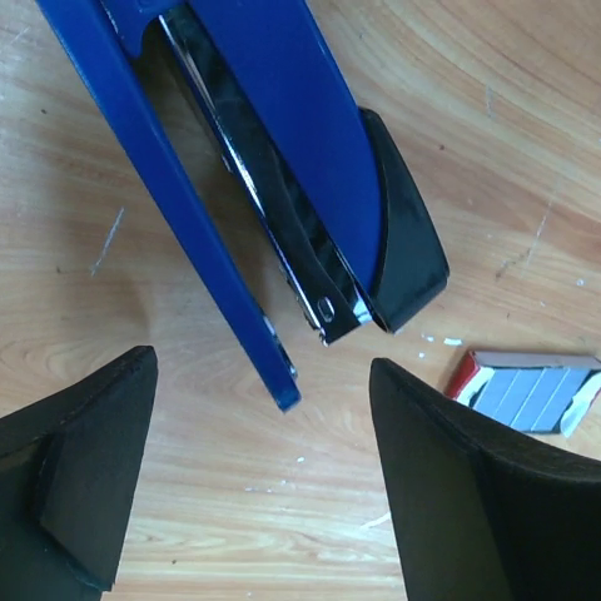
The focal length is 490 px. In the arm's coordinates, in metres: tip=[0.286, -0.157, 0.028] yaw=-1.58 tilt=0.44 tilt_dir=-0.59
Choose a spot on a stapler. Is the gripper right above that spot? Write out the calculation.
Stapler: at (314, 159)
Going straight down, the gripper lands at: (260, 365)
Offset right in the image: about 0.009 m
Offset up in the image: about 0.064 m
Image right, in the arm's axes = (cos(yaw), sin(yaw)) = (cos(-1.58), sin(-1.58)) = (-0.009, -1.000)
Image up, in the arm's axes = (-sin(yaw), cos(yaw)) = (1.000, -0.009)
Move = offset right * image right + offset up * image up = 0.009 * (-0.009, -1.000) + 0.064 * (1.000, -0.009) = (0.064, -0.010) m
Target = tip + move = (0.286, -0.157) + (0.064, -0.010) = (0.350, -0.167) m
Distance to move = sqrt(0.064^2 + (-0.010)^2) = 0.065 m
Lined up (within 0.02 m)? 0.065 >= 0.02, so no
